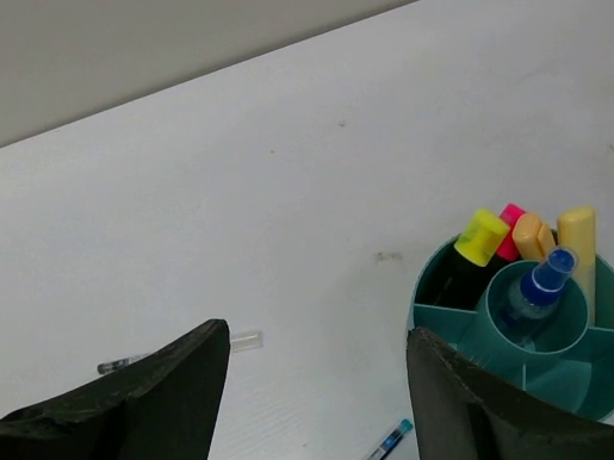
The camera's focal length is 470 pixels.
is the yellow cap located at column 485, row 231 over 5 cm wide No.
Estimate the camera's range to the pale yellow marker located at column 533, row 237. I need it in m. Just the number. 0.290
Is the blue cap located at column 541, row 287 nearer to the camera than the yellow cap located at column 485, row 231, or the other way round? blue cap
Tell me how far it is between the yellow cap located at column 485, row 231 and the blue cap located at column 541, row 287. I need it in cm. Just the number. 6.0
